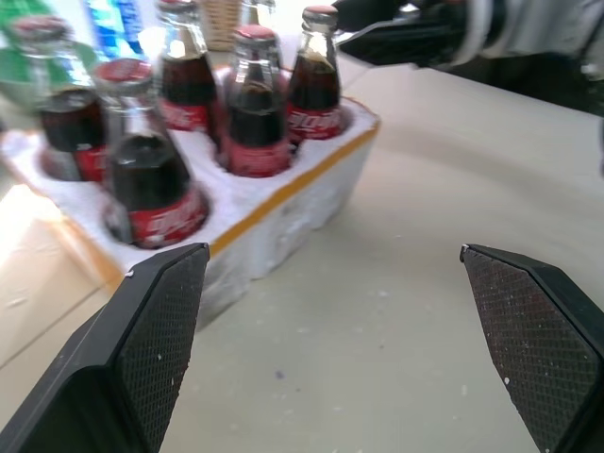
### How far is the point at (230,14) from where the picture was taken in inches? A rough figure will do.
24

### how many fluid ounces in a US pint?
16 fluid ounces

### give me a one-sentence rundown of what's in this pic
A gripper's two dark jaws are open over a pale surface, with a white foam-like holder of red-labelled glass soda bottles at the upper left and part of another robot arm or gripper at the top right.

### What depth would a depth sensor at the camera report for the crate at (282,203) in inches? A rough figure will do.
11

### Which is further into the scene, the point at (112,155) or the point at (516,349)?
point at (112,155)

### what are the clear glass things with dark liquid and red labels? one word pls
Bottles

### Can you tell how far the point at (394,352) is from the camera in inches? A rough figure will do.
11

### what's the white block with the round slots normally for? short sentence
It holds bottles upright and keeps them in place.

